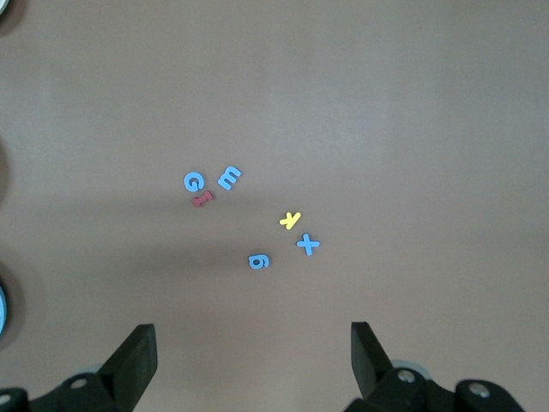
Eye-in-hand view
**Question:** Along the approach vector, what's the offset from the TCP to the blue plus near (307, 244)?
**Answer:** about 389 millimeters

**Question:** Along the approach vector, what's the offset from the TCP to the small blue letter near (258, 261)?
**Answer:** about 394 millimeters

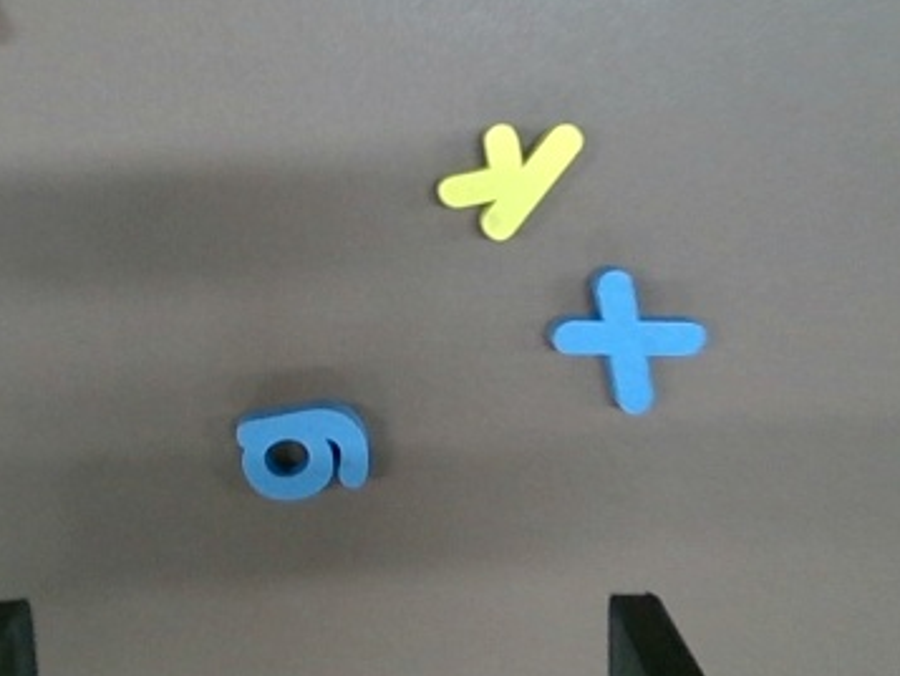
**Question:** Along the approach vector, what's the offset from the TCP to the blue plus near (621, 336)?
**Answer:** about 83 millimeters

